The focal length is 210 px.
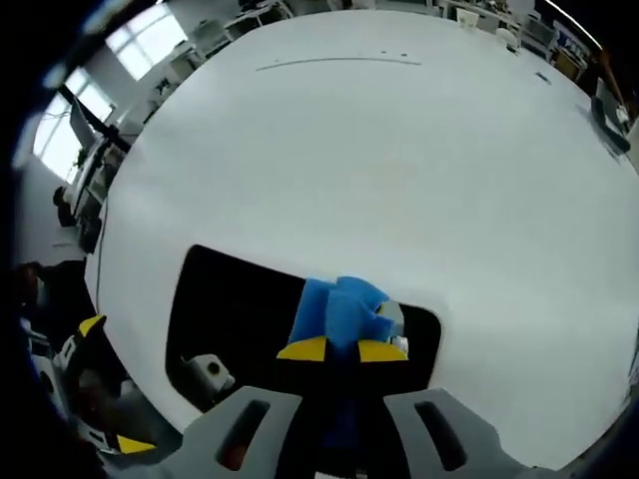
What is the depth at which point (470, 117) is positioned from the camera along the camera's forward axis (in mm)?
168

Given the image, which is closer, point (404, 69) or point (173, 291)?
point (173, 291)

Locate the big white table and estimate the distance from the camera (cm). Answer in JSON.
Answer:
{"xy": [399, 160], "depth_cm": 16.5}

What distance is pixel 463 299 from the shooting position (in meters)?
0.124

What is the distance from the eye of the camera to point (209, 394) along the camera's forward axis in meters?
0.129

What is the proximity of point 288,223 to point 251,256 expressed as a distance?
0.041 metres

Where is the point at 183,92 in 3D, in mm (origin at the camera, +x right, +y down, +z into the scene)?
(-429, -440, 373)

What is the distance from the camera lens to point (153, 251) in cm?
19.4

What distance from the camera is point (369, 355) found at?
8.1cm

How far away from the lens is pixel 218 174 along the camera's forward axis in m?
0.203

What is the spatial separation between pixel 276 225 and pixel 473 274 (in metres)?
0.159

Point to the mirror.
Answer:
[240, 308]

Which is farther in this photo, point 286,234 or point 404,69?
point 404,69

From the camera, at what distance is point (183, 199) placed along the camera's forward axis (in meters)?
0.206

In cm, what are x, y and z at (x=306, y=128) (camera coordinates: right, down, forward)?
(-2.7, -12.2, 19.7)

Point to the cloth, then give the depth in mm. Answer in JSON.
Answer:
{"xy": [340, 308], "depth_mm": 107}

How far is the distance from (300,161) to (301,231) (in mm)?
71

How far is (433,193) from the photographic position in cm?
15.1

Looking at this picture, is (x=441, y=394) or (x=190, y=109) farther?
(x=190, y=109)

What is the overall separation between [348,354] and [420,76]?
326 mm
